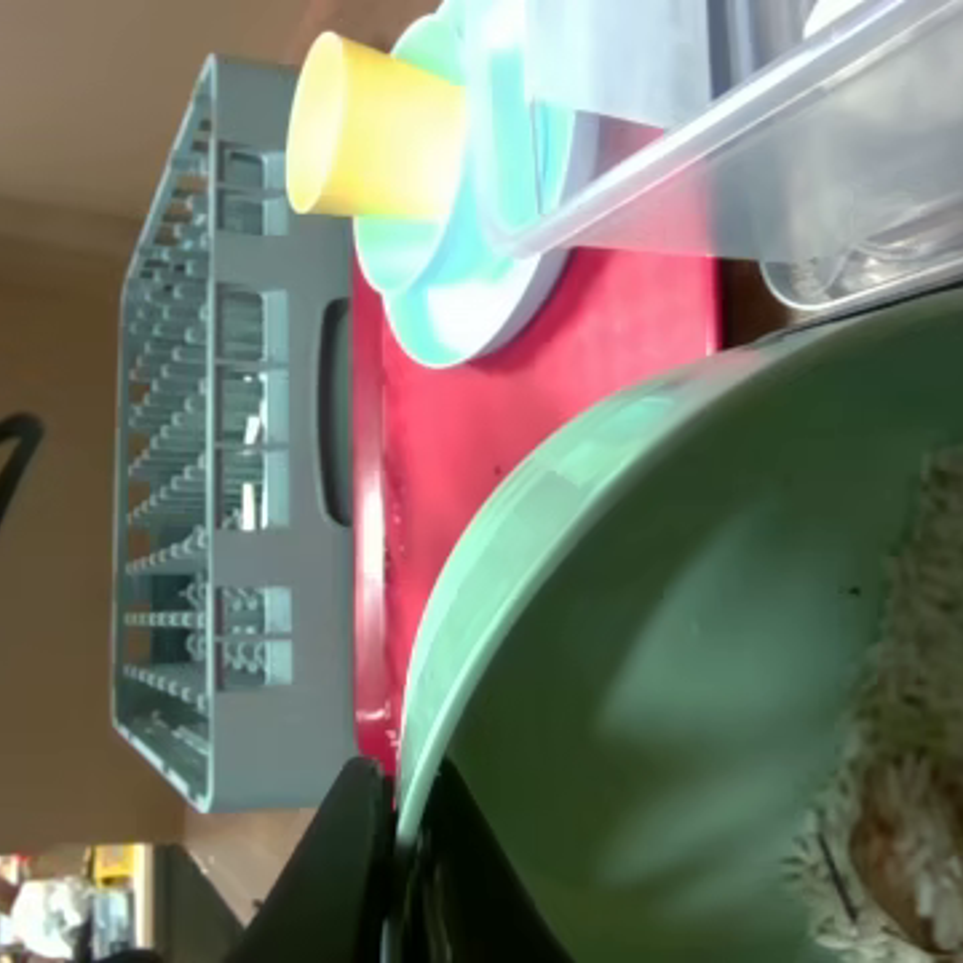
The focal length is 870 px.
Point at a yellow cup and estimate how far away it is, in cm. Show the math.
Position in the image: (381, 111)
Endpoints: (370, 214), (382, 54)
Apparent span = √((382 - 370)² + (214 - 54)²) = 160 px
True span ≈ 6.5 cm
Distance from the camera = focal length × true span / apparent span = 870 × 6.5 / 160 = 35.3 cm
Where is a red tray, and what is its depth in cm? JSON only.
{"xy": [450, 426], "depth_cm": 44.6}
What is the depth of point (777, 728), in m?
0.140
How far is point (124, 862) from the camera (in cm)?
183.0
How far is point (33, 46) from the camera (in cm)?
75.8
